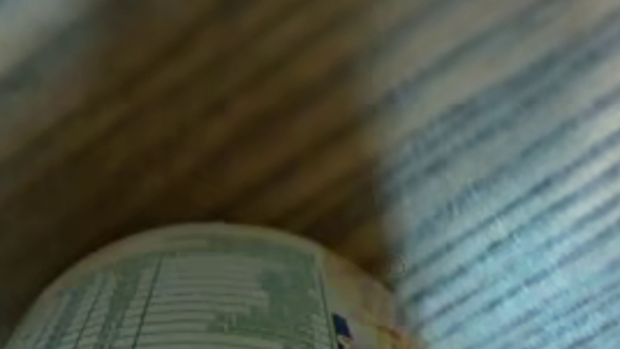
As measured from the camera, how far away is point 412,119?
105mm

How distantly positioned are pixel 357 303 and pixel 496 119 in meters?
0.032

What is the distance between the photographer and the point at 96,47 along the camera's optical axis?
97 mm

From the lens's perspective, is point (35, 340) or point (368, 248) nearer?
point (35, 340)

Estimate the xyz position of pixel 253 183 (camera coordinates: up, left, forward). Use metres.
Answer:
(-0.001, 0.008, 0.107)

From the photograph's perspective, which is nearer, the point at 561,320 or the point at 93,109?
the point at 93,109

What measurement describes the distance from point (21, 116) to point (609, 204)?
0.084m

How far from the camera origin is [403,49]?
3.99 inches

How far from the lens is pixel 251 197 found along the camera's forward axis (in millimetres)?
107

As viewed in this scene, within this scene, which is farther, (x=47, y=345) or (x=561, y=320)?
(x=561, y=320)

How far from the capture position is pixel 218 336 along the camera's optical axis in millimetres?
80

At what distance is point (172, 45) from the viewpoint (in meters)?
0.098

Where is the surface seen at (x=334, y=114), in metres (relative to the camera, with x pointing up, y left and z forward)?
(0.008, -0.003, 0.104)

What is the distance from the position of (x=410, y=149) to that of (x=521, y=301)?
32 millimetres

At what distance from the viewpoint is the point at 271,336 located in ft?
0.269

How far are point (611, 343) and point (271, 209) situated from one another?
5.9 centimetres

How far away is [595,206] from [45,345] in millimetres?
79

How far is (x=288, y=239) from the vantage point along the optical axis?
0.108 meters

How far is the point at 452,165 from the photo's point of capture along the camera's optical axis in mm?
108

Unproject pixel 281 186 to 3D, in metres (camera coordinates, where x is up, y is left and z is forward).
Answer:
(-0.002, 0.004, 0.107)

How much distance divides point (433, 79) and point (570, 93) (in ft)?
0.061
